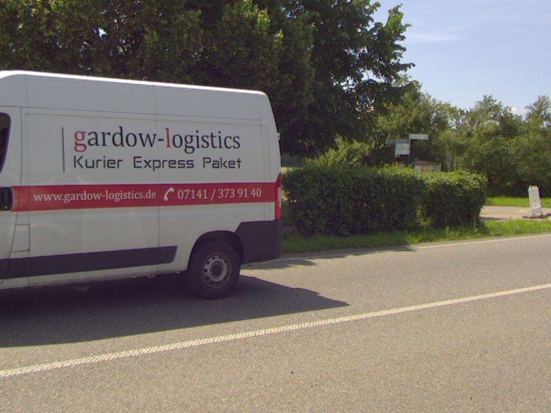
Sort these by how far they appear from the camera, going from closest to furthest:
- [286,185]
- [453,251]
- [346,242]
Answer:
[286,185]
[453,251]
[346,242]

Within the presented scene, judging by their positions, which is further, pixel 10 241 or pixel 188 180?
pixel 188 180

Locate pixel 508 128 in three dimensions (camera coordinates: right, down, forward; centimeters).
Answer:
(1613, -532, 4073)

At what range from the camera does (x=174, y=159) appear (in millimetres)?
6090

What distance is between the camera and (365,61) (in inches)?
883

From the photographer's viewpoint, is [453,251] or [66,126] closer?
[66,126]

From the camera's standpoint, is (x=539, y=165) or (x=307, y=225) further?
(x=539, y=165)

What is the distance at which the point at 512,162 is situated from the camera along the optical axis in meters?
37.7

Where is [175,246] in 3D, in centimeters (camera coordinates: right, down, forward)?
(-114, 43, 611)

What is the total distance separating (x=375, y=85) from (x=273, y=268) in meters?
19.0

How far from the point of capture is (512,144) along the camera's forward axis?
121 ft

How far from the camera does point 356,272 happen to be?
8.51 meters

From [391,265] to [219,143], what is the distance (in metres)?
4.03

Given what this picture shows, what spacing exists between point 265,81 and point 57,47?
4.94m

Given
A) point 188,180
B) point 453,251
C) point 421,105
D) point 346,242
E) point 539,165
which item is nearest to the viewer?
point 188,180

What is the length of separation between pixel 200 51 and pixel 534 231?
9.91m

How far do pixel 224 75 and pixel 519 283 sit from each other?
872 cm

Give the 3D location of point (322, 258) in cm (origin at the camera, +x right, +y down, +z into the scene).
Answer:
(79, 85, 974)

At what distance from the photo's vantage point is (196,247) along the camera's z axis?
629 cm

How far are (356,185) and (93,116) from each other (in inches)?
353

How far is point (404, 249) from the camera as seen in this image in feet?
37.2

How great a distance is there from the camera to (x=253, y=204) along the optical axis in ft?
22.3

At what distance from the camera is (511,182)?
138ft
